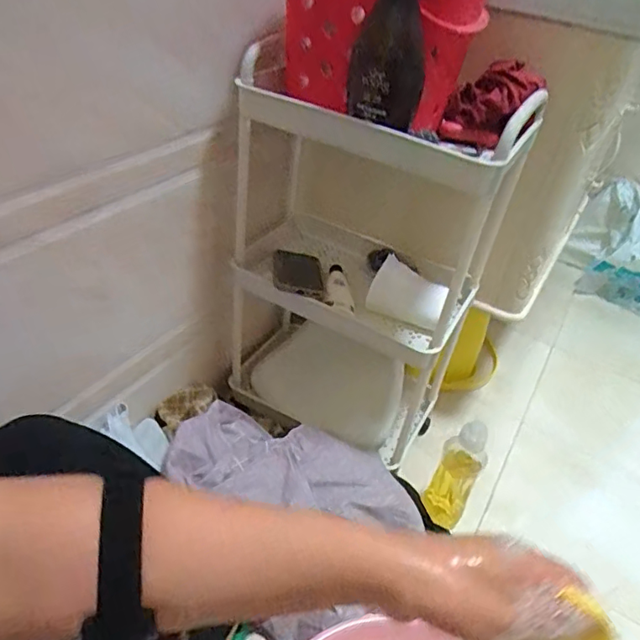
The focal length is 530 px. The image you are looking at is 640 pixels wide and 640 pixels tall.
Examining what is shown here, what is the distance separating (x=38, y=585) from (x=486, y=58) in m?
0.77

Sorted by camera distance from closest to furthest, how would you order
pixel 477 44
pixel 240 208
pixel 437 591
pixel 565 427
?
pixel 437 591
pixel 477 44
pixel 240 208
pixel 565 427

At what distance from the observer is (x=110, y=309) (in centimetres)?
74.5

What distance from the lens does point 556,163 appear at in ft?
2.47

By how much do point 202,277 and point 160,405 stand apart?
0.759ft

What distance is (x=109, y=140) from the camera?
2.040ft

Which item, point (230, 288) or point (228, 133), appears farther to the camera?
point (230, 288)

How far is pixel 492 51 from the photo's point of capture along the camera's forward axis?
0.73 m

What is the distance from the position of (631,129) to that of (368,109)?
49.80 inches

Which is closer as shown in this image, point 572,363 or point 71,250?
point 71,250

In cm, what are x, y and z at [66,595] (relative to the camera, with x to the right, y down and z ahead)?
(-12.2, 13.2, 25.7)

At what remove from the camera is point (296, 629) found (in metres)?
0.74

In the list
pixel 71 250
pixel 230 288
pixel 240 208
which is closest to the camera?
pixel 71 250

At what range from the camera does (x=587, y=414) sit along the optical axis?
1.15m

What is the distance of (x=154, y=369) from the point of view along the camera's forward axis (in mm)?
875

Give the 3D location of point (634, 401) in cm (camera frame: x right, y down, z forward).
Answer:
(69.7, 18.2, 118.4)

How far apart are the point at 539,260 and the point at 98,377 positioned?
2.288ft

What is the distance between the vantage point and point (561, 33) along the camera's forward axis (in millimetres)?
699

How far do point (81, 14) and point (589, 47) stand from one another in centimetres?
60.9

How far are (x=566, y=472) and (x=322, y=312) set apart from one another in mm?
612

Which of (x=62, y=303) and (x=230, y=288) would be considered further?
(x=230, y=288)

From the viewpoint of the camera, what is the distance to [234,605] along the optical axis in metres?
0.28

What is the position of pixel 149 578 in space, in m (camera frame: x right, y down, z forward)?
(-0.085, 0.128, 0.266)
